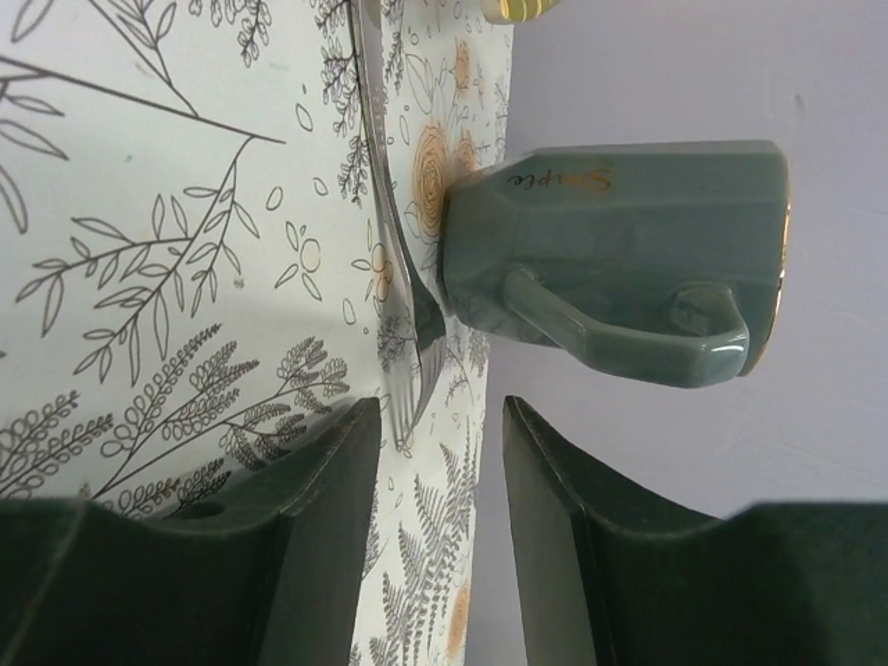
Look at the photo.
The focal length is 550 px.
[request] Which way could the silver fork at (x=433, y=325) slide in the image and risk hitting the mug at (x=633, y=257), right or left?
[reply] right
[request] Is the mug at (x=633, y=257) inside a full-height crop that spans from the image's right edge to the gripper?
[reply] yes
